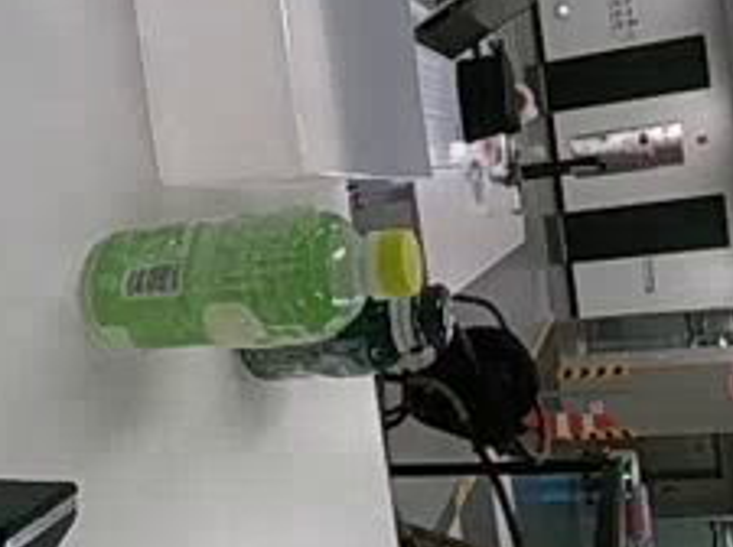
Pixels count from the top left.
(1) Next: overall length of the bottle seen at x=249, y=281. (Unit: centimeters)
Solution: 15.4
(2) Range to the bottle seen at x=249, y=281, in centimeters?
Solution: 30.0
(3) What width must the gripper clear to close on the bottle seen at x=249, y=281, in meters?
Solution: 0.058
